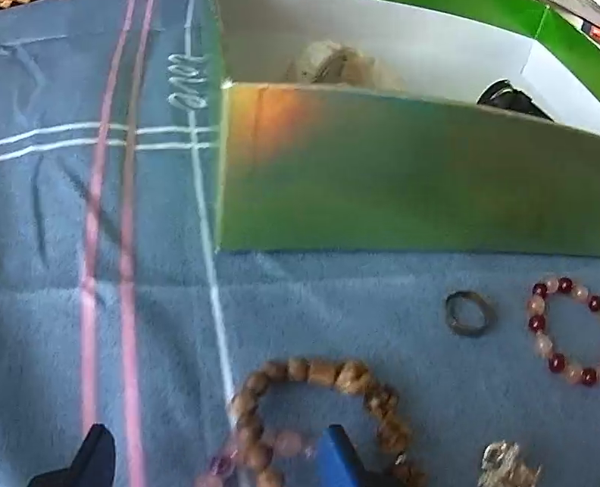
lens-to-spot at pixel (x=97, y=25) distance:
29.1cm
lens-to-spot at pixel (x=220, y=350) distance:
14.7cm
the spot at pixel (x=62, y=480) depth:
7.6cm
sensor-to-spot at pixel (x=585, y=188) distance:
17.1cm
the spot at pixel (x=62, y=480) distance from the spot at pixel (x=217, y=299):
9.1cm
the spot at pixel (x=97, y=25)–the spot at pixel (x=585, y=188) distance:
31.7cm
